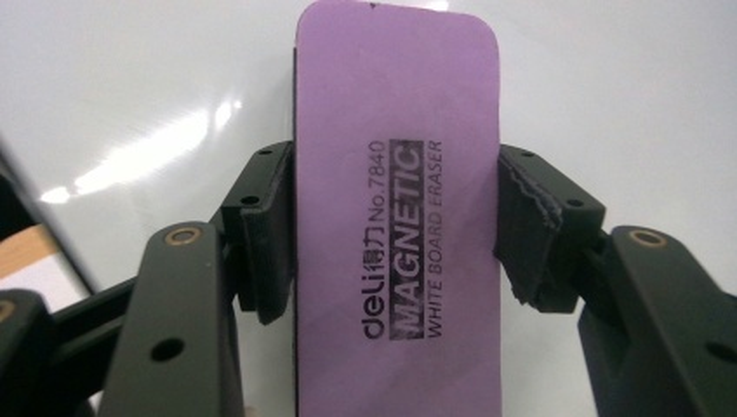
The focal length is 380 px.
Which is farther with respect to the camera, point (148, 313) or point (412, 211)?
point (412, 211)

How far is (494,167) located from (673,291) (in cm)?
5.3

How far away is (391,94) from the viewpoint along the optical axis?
10.0 cm

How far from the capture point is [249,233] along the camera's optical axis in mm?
79

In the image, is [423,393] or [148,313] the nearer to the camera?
[148,313]

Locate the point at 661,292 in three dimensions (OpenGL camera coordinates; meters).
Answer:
(0.047, -0.014, -0.061)

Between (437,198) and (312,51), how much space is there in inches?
1.98

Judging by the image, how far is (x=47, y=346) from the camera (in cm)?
6.3

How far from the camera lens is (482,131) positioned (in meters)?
0.105

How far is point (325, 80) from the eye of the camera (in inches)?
3.81

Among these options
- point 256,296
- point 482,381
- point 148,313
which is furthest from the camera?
point 482,381

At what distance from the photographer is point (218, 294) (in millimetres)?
63

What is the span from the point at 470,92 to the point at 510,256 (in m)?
0.046

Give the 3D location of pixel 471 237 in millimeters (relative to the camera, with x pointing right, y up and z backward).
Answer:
(29, -8, -104)

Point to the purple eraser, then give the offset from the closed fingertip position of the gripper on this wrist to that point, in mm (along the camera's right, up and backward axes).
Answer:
[398, 216], offset (3, -7, 7)

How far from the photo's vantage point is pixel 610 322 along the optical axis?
0.071 meters

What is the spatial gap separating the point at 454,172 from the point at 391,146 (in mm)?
19

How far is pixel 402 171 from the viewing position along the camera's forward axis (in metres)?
0.101
